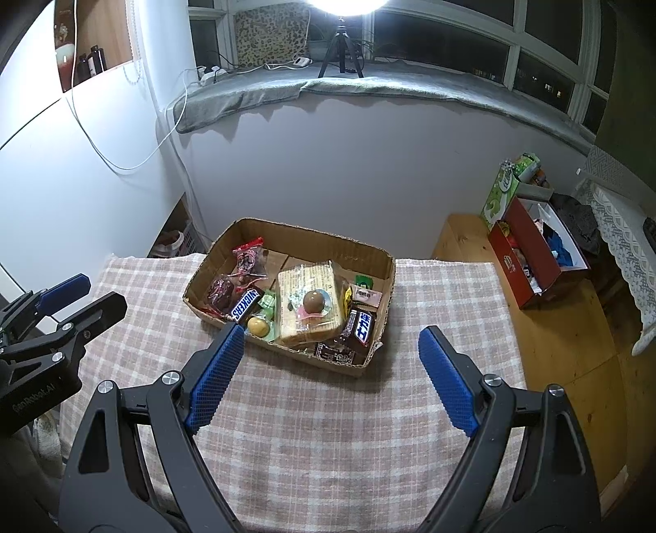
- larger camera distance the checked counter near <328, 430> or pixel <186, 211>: pixel <186, 211>
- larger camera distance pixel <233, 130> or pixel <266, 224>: pixel <233, 130>
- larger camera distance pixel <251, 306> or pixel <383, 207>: pixel <383, 207>
